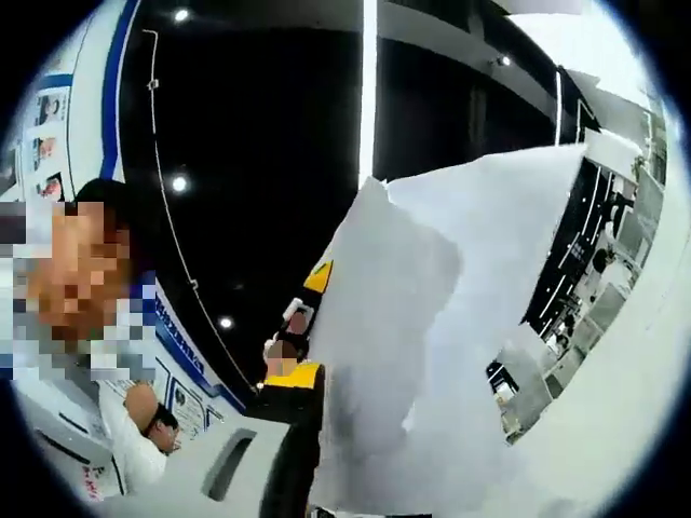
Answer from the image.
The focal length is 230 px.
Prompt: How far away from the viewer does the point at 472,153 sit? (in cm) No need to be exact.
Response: Somewhere near 225 cm.

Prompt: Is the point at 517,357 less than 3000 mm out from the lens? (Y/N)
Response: N

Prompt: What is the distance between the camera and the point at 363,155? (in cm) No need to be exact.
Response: The point at 363,155 sits about 160 cm away.

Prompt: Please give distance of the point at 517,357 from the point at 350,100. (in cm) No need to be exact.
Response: Roughly 717 cm.

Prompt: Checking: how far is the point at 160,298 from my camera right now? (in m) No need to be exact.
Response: Close to 1.62 m.

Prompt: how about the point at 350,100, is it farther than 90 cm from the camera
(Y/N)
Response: Y

